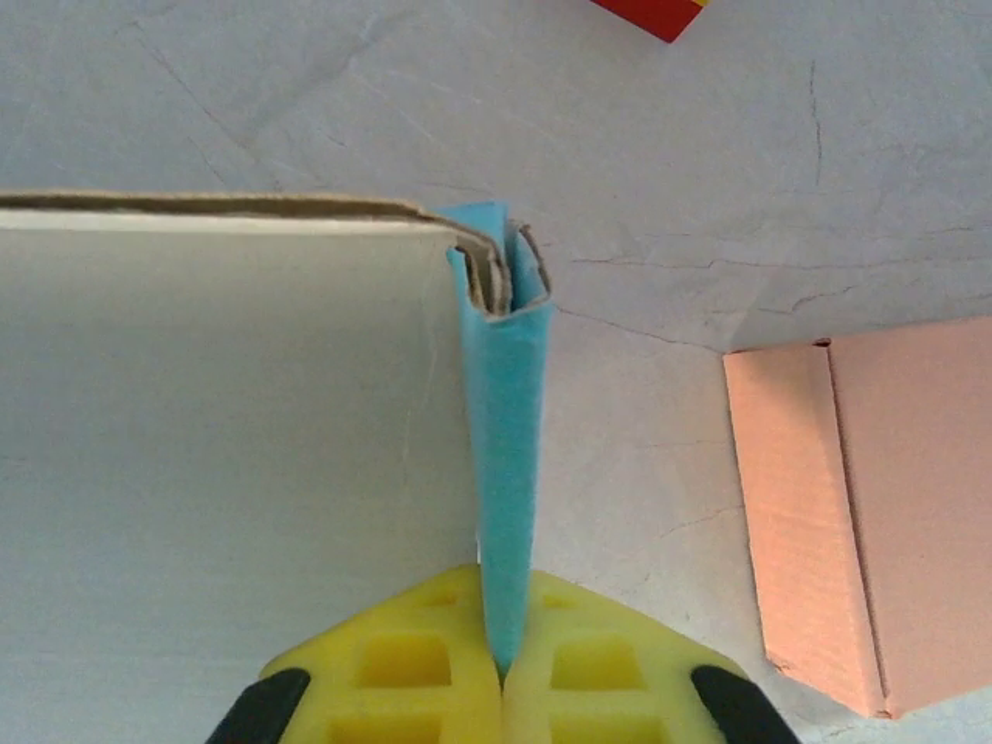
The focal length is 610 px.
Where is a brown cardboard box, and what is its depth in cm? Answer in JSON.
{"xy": [862, 433], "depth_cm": 16.1}
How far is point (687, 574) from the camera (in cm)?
19.4
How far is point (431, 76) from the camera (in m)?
0.18
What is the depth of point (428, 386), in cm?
16.0
